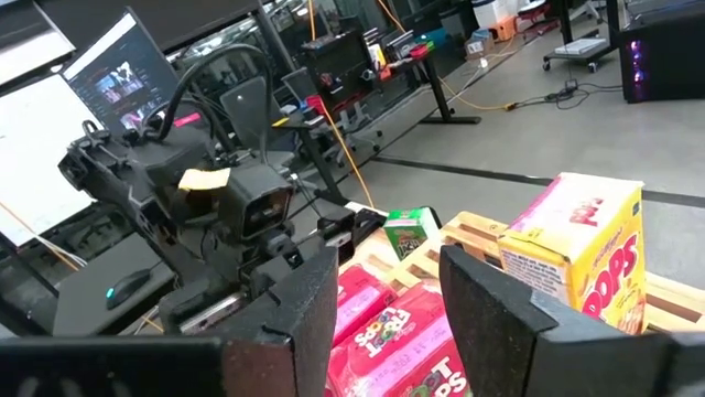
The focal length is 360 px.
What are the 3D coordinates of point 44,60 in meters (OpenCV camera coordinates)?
(-2.968, -1.302, 3.322)

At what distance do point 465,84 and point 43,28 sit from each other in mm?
4298

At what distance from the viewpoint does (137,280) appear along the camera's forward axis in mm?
958

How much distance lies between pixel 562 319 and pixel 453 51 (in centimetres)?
526.1

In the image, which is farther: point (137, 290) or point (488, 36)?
point (488, 36)

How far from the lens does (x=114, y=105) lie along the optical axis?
3.970 feet

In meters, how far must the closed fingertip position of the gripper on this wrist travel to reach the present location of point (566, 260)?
0.107

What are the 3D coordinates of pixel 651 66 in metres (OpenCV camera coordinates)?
(1.911, -0.860, 2.303)

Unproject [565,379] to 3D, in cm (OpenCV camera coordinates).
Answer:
(3.0, 2.6, 5.1)

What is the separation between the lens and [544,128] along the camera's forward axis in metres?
2.634

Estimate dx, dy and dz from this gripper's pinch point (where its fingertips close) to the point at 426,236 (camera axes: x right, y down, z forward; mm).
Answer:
(95, 41, 448)

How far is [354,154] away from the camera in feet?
12.046

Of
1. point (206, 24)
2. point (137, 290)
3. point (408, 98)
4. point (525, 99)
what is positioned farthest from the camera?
point (408, 98)

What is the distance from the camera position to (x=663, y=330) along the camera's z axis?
0.237m

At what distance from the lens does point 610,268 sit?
0.194 meters

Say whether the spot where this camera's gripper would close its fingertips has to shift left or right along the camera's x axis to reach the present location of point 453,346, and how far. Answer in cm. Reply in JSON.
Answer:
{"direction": "right", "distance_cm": 3.2}

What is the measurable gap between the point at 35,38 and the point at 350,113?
300.6cm

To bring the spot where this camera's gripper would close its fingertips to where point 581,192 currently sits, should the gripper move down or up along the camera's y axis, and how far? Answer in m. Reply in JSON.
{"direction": "up", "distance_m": 0.022}

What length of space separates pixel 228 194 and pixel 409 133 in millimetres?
3510

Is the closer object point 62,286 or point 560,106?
point 62,286

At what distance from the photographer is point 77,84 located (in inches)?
49.34

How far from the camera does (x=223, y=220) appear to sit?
29.1cm

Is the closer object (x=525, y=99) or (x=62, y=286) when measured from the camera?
(x=62, y=286)

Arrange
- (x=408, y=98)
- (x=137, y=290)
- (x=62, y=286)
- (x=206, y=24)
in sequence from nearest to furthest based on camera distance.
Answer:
(x=137, y=290)
(x=62, y=286)
(x=206, y=24)
(x=408, y=98)

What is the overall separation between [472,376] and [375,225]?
72.5 cm

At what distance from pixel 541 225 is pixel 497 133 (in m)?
2.914

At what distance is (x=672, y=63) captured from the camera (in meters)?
2.217
